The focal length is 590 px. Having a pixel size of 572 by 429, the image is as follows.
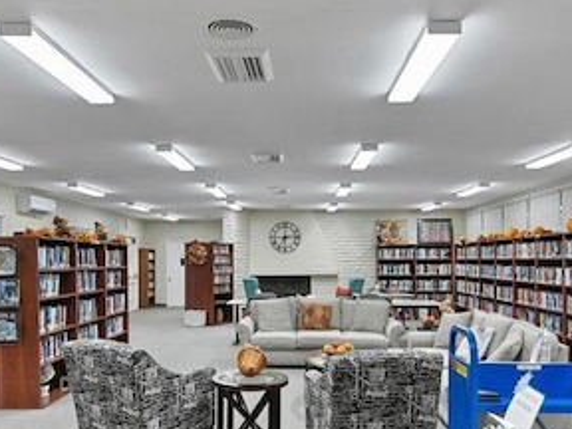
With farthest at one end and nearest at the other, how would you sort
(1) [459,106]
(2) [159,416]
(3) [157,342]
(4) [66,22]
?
(3) [157,342] → (1) [459,106] → (2) [159,416] → (4) [66,22]

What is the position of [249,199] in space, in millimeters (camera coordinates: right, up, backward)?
(-727, 266, -11808)

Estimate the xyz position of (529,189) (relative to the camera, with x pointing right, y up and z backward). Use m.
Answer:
(4.25, 0.41, -10.37)

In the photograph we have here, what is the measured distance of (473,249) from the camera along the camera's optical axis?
37.0 ft

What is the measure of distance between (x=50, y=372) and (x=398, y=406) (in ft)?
13.2

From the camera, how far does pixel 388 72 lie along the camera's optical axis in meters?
4.16

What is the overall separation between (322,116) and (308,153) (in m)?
1.73

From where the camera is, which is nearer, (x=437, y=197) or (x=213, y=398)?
(x=213, y=398)

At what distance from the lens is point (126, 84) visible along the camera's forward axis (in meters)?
4.43

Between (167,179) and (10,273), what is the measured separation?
12.1ft

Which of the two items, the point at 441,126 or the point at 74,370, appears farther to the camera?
the point at 441,126

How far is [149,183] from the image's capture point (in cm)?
954

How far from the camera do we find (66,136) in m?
6.13

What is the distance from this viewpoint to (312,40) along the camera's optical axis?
11.8 feet

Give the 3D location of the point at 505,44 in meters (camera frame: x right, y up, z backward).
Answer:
(1.33, 1.02, -3.67)

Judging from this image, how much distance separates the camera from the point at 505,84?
4.46 metres

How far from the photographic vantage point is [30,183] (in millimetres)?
9867

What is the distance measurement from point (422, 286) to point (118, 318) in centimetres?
681

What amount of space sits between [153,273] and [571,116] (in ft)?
44.1

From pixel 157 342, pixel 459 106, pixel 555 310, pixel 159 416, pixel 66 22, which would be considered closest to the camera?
pixel 66 22

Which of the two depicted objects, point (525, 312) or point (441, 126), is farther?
point (525, 312)

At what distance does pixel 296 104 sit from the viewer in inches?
196

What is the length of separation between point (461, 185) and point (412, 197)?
1676 mm
